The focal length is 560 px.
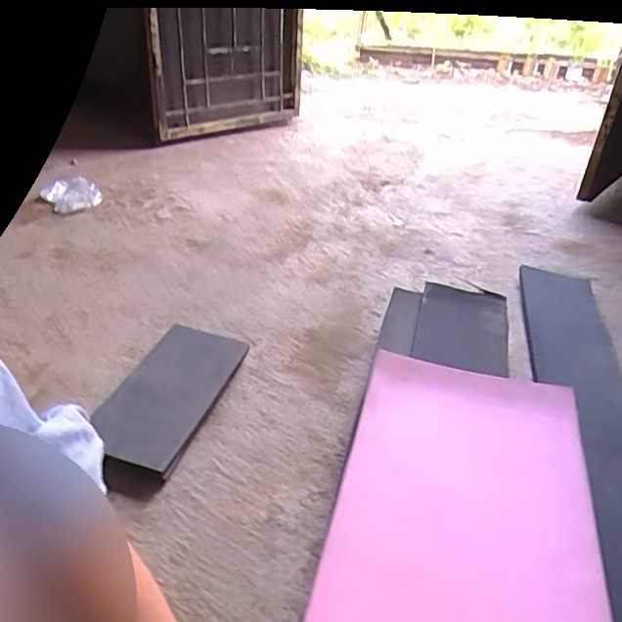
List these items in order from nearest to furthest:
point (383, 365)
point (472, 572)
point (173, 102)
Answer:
point (472, 572) → point (383, 365) → point (173, 102)

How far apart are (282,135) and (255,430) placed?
149.1 cm

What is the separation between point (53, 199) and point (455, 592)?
1.345 m

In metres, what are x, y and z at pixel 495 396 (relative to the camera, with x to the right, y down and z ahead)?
(0.250, 0.116, 0.756)

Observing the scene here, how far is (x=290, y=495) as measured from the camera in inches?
27.76

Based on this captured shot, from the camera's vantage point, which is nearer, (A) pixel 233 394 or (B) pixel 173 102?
(A) pixel 233 394

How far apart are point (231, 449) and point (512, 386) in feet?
1.302

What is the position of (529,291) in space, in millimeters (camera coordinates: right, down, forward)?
(466, -41, 1188)

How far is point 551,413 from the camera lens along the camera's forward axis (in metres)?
0.718

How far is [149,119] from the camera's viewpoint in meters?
1.855

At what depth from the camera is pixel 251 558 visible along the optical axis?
24.77 inches

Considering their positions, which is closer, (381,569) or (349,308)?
(381,569)

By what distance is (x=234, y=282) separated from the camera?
1169 millimetres

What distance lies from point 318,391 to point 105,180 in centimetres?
108.9

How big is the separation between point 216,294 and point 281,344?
21.2 centimetres

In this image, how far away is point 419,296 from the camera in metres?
1.035

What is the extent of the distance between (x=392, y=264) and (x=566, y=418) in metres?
0.602

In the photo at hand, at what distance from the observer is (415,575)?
0.547 m

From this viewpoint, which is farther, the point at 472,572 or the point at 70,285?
the point at 70,285

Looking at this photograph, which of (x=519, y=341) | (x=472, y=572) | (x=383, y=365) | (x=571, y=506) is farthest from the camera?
(x=519, y=341)

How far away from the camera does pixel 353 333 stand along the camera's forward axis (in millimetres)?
1023

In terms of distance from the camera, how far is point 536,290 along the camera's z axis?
3.908 feet

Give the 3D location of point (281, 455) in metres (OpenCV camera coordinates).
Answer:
(-0.041, 0.198, 0.763)
